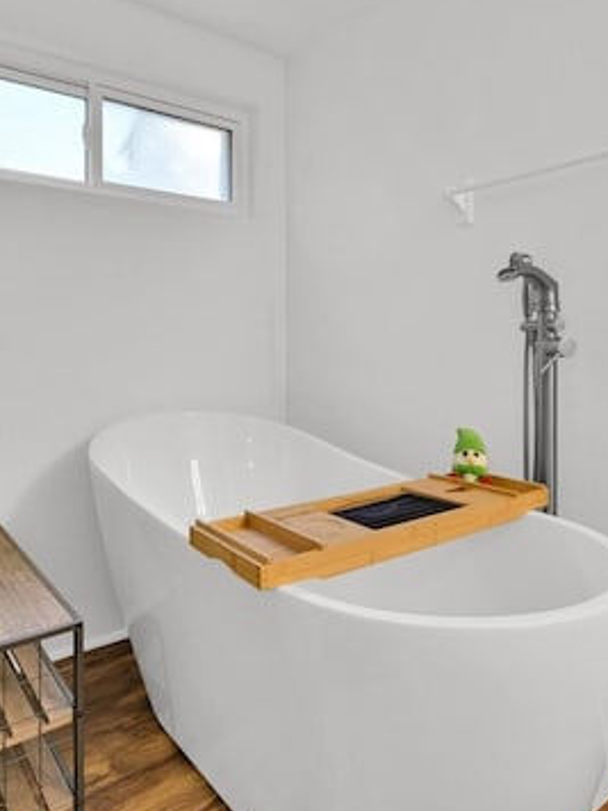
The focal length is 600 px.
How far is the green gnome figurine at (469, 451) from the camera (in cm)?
152.4
